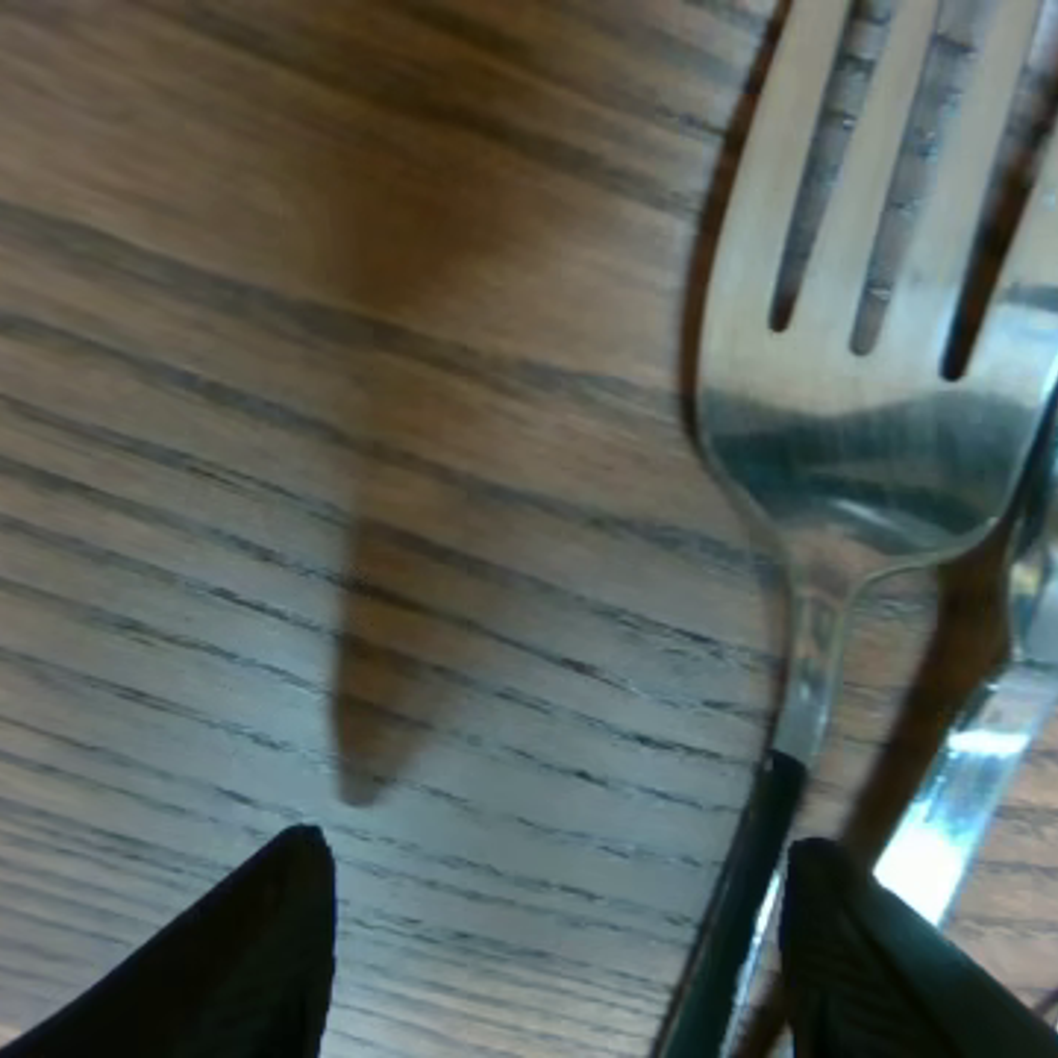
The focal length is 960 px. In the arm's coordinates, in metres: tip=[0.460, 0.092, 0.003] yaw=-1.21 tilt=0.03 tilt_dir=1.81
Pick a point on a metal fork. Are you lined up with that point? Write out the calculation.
Metal fork: pixel (865, 445)
Going straight down, the gripper lands at: (558, 806)
Gap right in the image ≈ 0.025 m
Gap up in the image ≈ 0.044 m
Image right, in the arm's axes = (cos(yaw), sin(yaw)) = (cos(-1.21), sin(-1.21)) = (0.353, -0.936)
Image up, in the arm's axes = (-sin(yaw), cos(yaw)) = (0.936, 0.353)
Move = gap right × image right + gap up × image up = 0.025 × (0.353, -0.936) + 0.044 × (0.936, 0.353) = (0.050, -0.008) m
New position = tip + move = (0.460, 0.092) + (0.050, -0.008) = (0.510, 0.084) m
Length of the move = √(0.050² + (-0.008)²) = 0.051 m
Lined up (within 0.02 m)? 0.051 ≥ 0.02, so no
